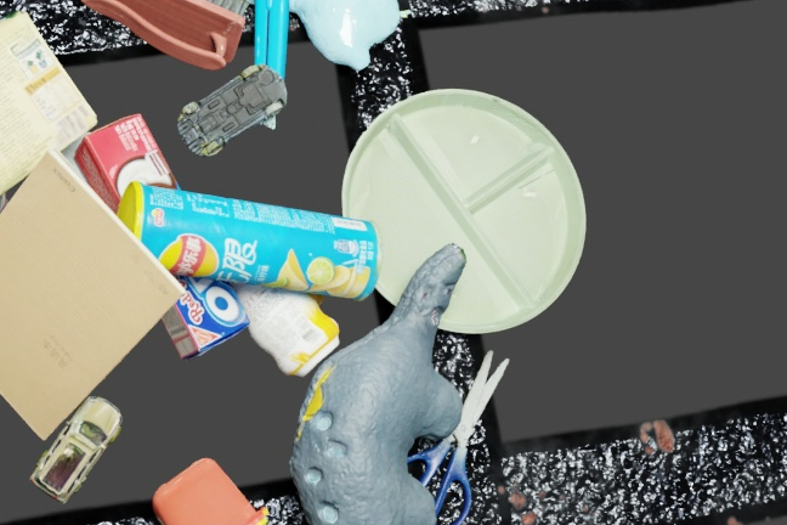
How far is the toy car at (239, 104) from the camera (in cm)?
100.7
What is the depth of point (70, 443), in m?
0.91
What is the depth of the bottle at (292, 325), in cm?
95.7
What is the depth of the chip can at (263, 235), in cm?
90.6
